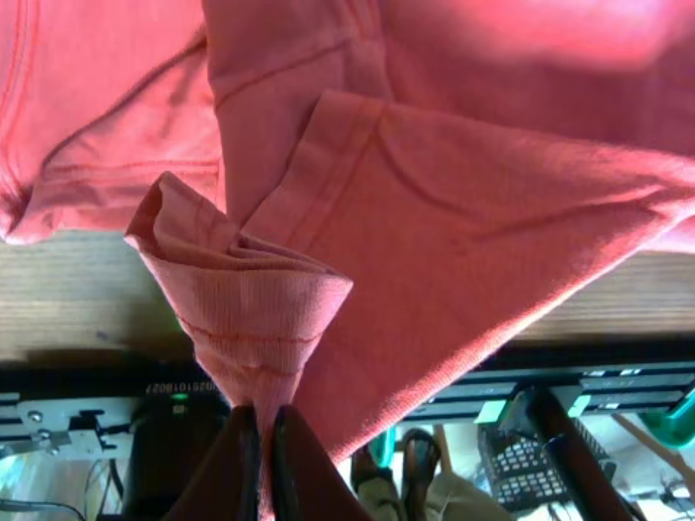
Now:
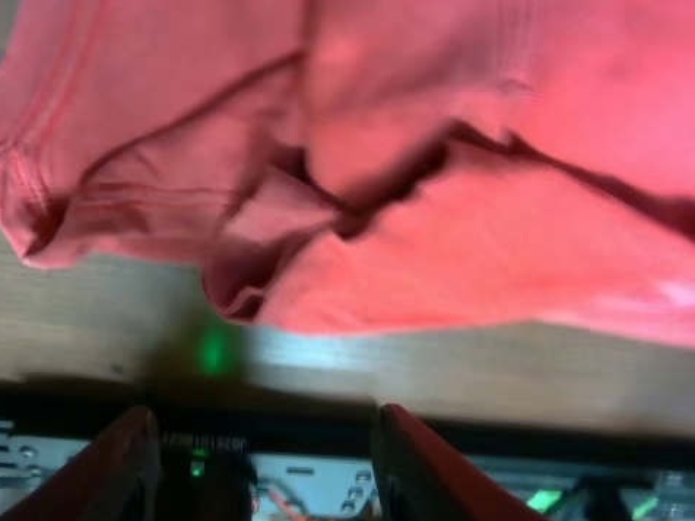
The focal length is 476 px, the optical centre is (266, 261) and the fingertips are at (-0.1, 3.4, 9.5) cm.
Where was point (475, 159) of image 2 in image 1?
[342, 110]
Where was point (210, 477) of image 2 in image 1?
[190, 415]
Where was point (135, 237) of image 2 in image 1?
[90, 208]
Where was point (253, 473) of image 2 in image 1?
[226, 407]
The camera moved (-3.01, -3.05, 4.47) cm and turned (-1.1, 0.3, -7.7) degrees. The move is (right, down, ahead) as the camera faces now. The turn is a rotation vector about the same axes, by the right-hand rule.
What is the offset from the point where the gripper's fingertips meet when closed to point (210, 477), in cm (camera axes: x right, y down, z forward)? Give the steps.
In image 1: (190, 415)
Lens distortion: small
Corrected for the turn = (190, 415) rotated by (1.1, -0.3, 7.7) degrees = (169, 393)
Shift in y = 393 - 477 = -84 px
Pixels from centre = 393 - 261 = 132 px
Depth = (focal length · move down - pixels from centre · move ahead) / shift = (476 · (-3.05) - 132 · 4.47) / (-84) = (-1451.8 - 590.04) / (-84) = -2041.84 / (-84) = 24.3 cm
Right of the camera = (x - centre x) · depth / focal length = (210 - 266) · 24.3 / 476 = -2.9 cm
Down from the camera = (y - centre y) · depth / focal length = (477 - 261) · 24.3 / 476 = 11.0 cm
From the fingertips = (right, down, depth) - fingertips = (-2.9, 11.0, 24.3) - (-0.1, 3.4, 9.5) = (-2.8, 7.6, 14.8) cm
Would the fingertips close on that exact spot? no
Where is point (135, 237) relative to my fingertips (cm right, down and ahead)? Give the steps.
In image 1: (90, 208)
Lens distortion: small
Corrected for the turn = (90, 208) rotated by (1.1, -0.3, 7.7) degrees = (96, 175)
Shift in y = 175 - 237 = -62 px
Pixels from centre = 175 - 261 = -86 px
Depth = (focal length · move down - pixels from centre · move ahead) / shift = (476 · (-3.05) - (-86) · 4.47) / (-62) = (-1451.8 - (-384.42)) / (-62) = -1067.38 / (-62) = 17.2 cm
Right of the camera = (x - centre x) · depth / focal length = (135 - 266) · 17.2 / 476 = -4.7 cm
Down from the camera = (y - centre y) · depth / focal length = (237 - 261) · 17.2 / 476 = -0.9 cm
From the fingertips = (right, down, depth) - fingertips = (-4.7, -0.9, 17.2) - (-0.1, 3.4, 9.5) = (-4.6, -4.3, 7.7) cm
Would the fingertips close on that exact spot? no
